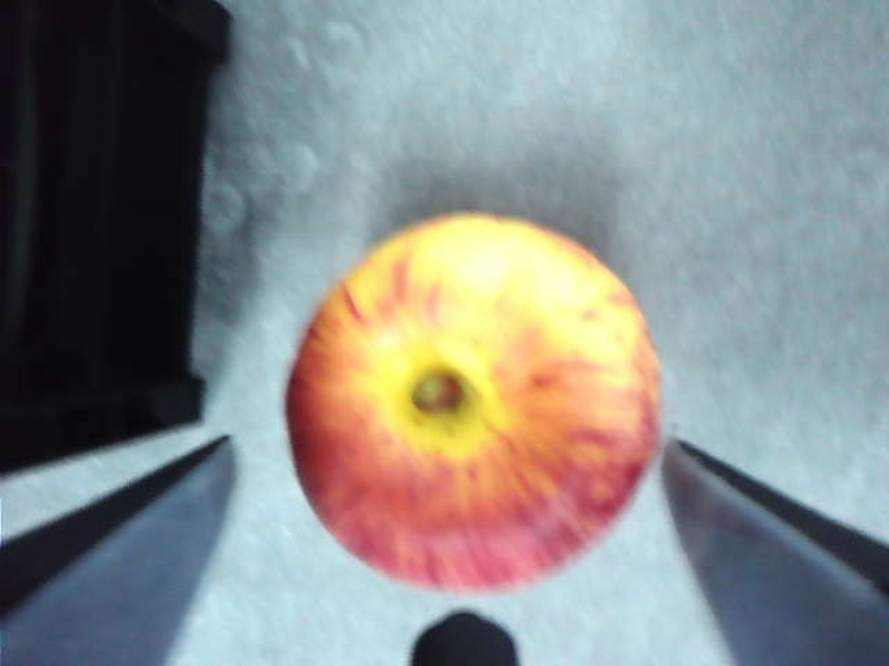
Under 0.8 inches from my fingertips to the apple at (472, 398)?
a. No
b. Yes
a
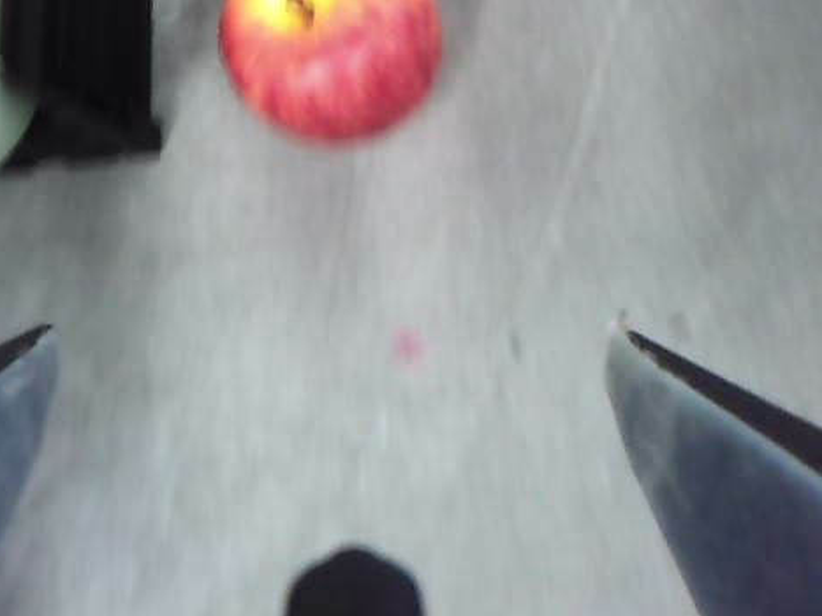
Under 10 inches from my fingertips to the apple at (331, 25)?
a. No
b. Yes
b
